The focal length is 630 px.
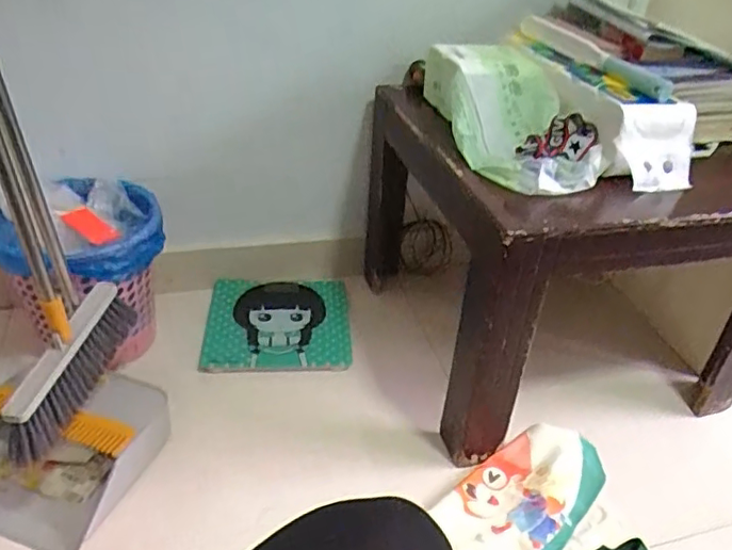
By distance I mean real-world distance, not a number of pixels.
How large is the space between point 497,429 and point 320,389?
0.327 m

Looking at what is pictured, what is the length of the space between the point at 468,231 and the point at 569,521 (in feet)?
1.458

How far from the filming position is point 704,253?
0.891 metres

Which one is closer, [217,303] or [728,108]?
[728,108]

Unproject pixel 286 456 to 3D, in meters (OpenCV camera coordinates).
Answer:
(-0.129, 0.294, 1.021)

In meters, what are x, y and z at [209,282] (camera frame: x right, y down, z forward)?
(-0.320, 0.017, 1.313)

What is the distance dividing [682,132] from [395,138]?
0.523m

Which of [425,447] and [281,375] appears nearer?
[425,447]

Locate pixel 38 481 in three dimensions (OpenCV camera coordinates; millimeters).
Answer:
(-458, 290, 908)

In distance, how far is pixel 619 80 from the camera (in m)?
0.951

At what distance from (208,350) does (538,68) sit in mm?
748

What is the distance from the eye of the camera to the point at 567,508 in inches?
35.27

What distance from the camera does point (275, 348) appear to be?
1.166 meters

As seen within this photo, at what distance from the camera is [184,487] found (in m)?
0.947

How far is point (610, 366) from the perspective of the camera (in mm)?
1186

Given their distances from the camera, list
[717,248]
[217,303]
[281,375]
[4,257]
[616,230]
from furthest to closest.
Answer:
1. [217,303]
2. [281,375]
3. [4,257]
4. [717,248]
5. [616,230]

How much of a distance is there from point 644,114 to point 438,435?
0.590 m

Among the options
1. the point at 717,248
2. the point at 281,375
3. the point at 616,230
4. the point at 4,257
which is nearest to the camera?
the point at 616,230

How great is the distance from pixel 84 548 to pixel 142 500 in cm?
9.1

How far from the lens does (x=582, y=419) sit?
3.543 ft

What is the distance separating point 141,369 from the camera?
1075 mm

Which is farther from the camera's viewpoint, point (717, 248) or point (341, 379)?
point (341, 379)

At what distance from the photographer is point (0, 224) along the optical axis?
38.50 inches
